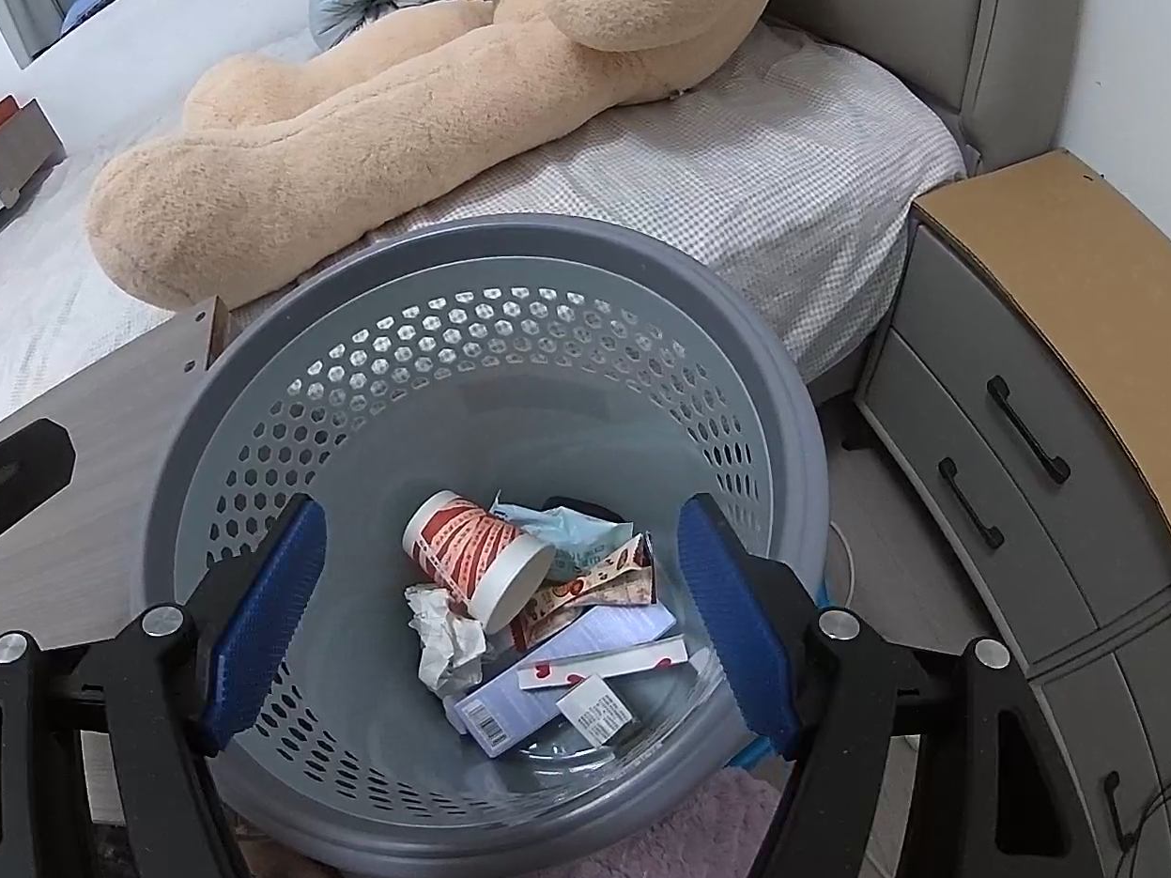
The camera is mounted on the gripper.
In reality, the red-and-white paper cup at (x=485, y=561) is 6 cm wide.
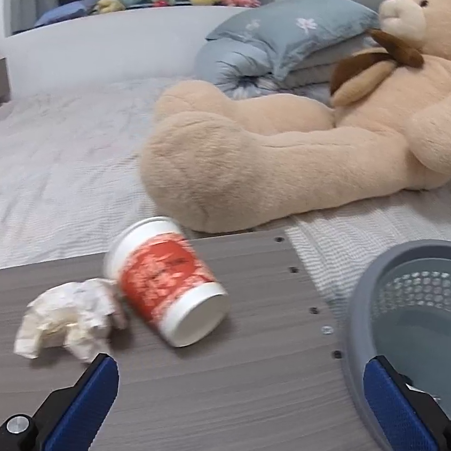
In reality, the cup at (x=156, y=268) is 6 cm wide.
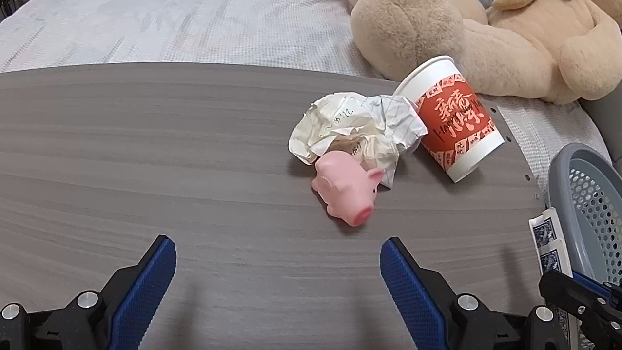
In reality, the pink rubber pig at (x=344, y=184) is 4 cm wide.
